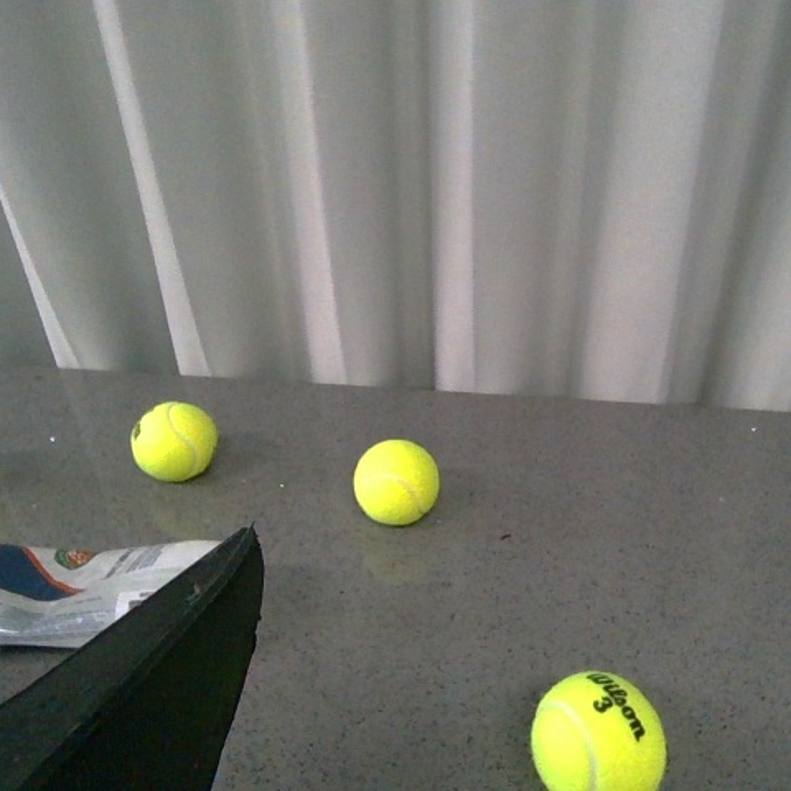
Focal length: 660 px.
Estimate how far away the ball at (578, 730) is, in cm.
33.0
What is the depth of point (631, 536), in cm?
52.5
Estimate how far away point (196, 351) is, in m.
0.726
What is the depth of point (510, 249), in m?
0.641
